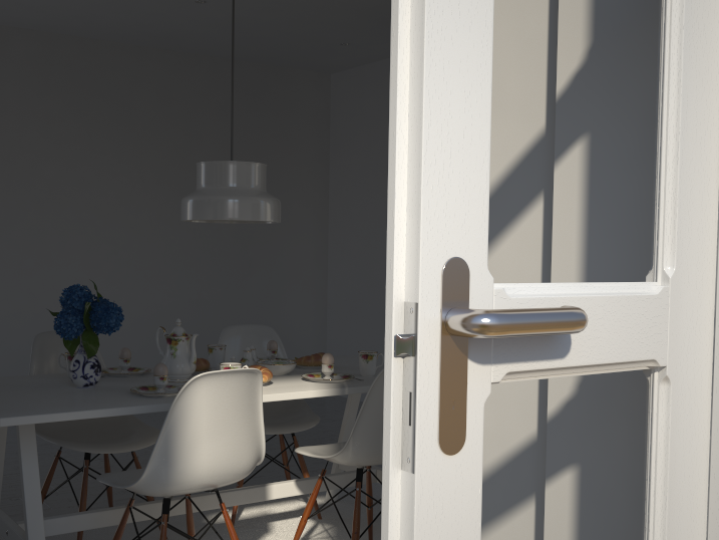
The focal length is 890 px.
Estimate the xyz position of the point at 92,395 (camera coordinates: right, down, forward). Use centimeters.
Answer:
(-87, 41, 283)

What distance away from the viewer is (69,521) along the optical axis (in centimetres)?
294

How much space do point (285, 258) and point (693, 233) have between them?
19.1 ft

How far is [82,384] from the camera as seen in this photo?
2.97 meters

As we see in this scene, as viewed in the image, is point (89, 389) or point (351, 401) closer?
point (89, 389)

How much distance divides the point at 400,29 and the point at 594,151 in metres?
0.68

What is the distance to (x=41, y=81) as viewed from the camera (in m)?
5.78

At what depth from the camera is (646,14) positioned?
1.46m

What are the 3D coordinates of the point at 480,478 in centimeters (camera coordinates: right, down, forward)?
(14, 24, 102)

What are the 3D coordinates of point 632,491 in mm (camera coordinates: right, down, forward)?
(442, 360, 1470)

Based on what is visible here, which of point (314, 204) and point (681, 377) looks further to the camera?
point (314, 204)

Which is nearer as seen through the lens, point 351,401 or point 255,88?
point 351,401

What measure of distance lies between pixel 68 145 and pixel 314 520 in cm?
338

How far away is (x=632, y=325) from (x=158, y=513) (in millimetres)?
2384

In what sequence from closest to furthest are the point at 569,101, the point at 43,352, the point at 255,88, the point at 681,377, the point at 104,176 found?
1. the point at 681,377
2. the point at 569,101
3. the point at 43,352
4. the point at 104,176
5. the point at 255,88

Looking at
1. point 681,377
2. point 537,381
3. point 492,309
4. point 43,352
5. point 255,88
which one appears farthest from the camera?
point 255,88

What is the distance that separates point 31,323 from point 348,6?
114 inches

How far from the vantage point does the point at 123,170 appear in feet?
20.1

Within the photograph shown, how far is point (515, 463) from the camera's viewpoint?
5.66 feet

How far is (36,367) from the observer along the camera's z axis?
344cm

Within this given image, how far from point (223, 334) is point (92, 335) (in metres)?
1.10

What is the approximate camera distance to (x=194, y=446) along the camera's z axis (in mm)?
2530

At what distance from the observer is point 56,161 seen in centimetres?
585
